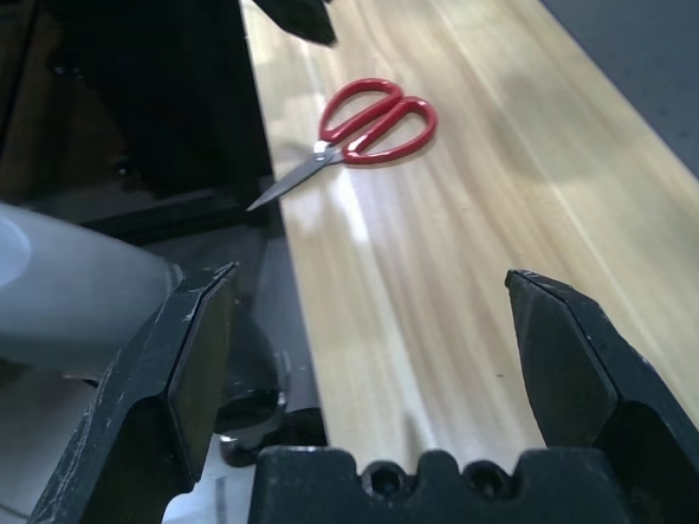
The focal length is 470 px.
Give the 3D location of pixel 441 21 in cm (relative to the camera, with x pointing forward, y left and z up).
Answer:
(45.2, -8.9, 23.3)

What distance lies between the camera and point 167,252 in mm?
1043

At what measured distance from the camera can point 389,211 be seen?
330 millimetres

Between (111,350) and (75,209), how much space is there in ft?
3.198

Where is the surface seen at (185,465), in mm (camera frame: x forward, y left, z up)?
(86, 31, -38)

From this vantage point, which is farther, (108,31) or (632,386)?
(108,31)

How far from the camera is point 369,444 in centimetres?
25.2

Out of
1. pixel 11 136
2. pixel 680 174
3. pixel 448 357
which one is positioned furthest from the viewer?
pixel 11 136

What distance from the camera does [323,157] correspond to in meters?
0.350

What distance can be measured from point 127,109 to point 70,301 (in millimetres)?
724

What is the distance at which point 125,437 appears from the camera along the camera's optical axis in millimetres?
72

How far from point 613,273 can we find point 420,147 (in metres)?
0.159

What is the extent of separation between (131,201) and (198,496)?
700 millimetres

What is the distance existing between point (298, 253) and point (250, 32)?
0.873 ft

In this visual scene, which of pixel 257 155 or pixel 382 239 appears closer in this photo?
pixel 382 239

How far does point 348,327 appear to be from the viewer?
287mm

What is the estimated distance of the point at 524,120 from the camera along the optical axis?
374 mm

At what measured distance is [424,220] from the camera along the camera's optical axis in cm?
32.4

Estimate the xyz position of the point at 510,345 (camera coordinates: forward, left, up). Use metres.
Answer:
(0.275, -0.093, -0.049)

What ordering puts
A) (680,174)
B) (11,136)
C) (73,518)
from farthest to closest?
(11,136) > (680,174) > (73,518)

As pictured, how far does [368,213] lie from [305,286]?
0.071 m

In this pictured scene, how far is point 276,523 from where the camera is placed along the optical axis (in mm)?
54

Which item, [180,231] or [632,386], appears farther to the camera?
[180,231]
